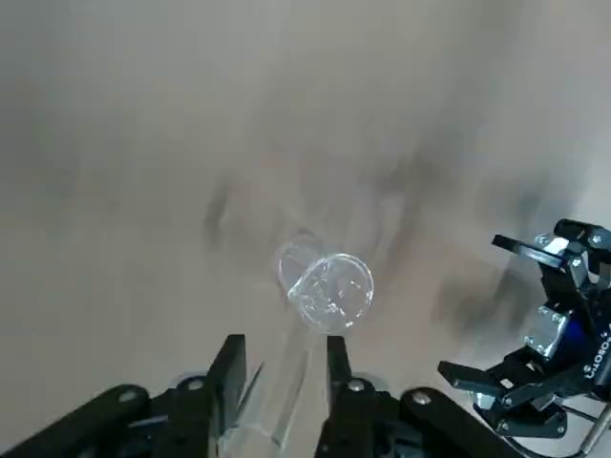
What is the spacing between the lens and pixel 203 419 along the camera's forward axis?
0.085 meters

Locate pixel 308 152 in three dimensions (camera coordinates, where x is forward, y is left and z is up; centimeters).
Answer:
(24.5, -0.1, 5.4)

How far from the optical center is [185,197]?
0.228 meters

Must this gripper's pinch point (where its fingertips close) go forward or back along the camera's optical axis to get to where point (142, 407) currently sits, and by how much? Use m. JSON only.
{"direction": "back", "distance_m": 0.055}

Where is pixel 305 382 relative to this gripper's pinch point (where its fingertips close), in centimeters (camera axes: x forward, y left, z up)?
(13.2, -0.7, -6.5)

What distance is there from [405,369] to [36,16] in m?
0.342

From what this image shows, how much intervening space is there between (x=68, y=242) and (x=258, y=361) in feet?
0.481

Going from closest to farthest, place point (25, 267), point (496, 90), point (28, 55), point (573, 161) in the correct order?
point (28, 55) → point (25, 267) → point (496, 90) → point (573, 161)

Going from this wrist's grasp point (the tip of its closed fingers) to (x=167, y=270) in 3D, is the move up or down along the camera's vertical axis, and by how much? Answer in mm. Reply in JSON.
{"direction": "up", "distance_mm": 28}

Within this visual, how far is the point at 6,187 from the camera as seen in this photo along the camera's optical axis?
7.77 inches

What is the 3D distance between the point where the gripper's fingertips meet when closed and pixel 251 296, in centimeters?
10.5

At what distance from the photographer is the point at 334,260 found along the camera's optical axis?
0.865ft

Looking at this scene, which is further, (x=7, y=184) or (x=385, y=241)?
(x=385, y=241)

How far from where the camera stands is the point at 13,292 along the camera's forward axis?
0.210m

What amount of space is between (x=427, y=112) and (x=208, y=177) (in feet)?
0.526

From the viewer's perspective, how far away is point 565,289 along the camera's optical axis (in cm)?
22.9

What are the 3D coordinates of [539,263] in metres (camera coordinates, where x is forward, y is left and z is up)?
(0.242, -0.153, -0.019)

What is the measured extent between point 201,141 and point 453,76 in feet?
0.602

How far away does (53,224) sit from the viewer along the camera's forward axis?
20.8 centimetres

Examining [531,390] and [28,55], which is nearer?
[28,55]

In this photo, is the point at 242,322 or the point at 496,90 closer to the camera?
the point at 242,322

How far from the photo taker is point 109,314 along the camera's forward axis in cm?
22.9

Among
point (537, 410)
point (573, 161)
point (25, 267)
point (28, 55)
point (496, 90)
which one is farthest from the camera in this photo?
point (573, 161)

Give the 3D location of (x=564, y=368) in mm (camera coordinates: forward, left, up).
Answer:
(230, -161, -84)

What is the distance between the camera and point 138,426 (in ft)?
0.319

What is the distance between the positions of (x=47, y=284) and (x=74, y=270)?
1.7cm

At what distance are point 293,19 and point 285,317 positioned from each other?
19.6 cm
